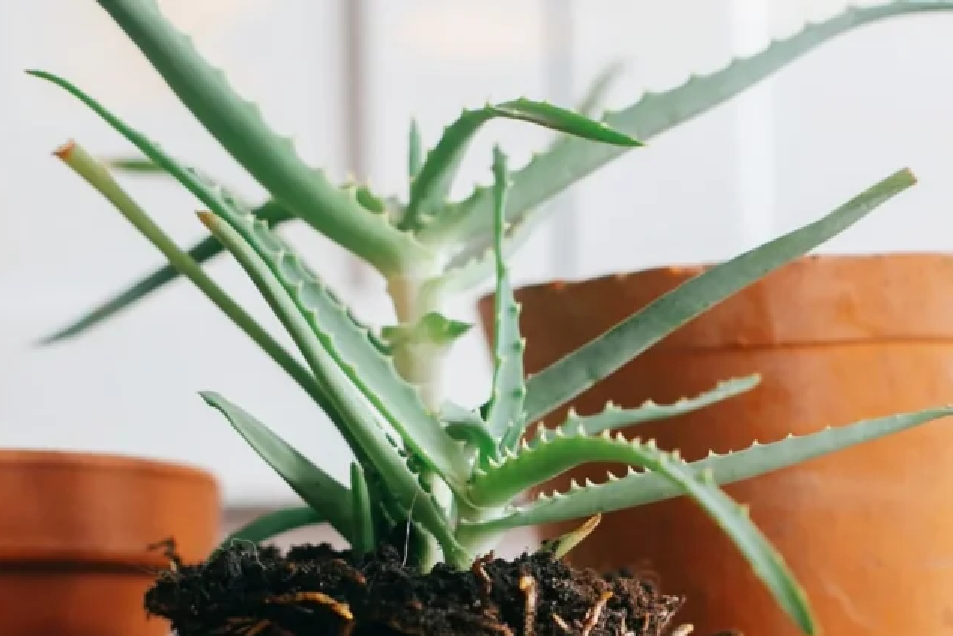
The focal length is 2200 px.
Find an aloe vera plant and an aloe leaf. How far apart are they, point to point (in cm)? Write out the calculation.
Aloe vera plant: pixel (486, 442), depth ≈ 41.4 cm
Aloe leaf: pixel (717, 469), depth ≈ 41.5 cm
Gap in the image plane ≈ 4.4 cm
Depth gap = 41.5 - 41.4 = 0.1 cm
Total distance = sqrt(gap in the image plane^2 + depth gap^2) = sqrt(4.4^2 + 0.1^2) = 4.4 cm
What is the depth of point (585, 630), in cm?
41.5
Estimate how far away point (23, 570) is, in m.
0.50
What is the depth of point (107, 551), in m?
0.51
